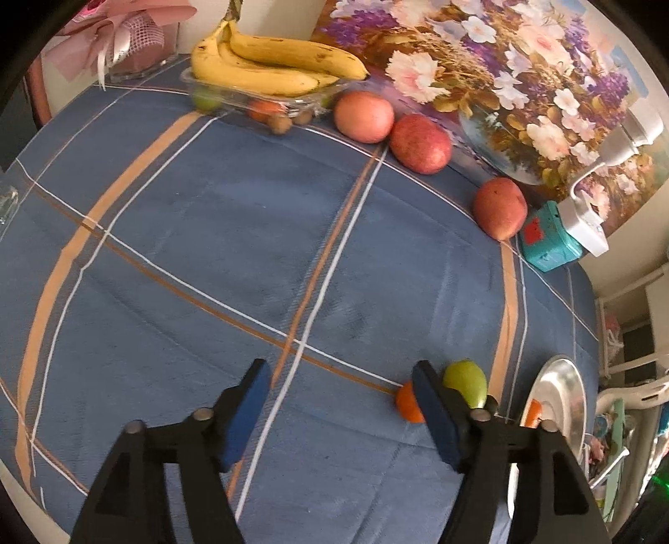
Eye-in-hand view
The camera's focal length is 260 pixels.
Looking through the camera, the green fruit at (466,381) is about 18 cm away.
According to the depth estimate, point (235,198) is 20 cm from the camera.
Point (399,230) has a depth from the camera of 24 cm.
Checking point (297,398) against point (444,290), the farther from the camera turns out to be point (444,290).
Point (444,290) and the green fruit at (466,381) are 9 cm apart.
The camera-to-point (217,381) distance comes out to 16 cm.
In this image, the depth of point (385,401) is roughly 19 cm.
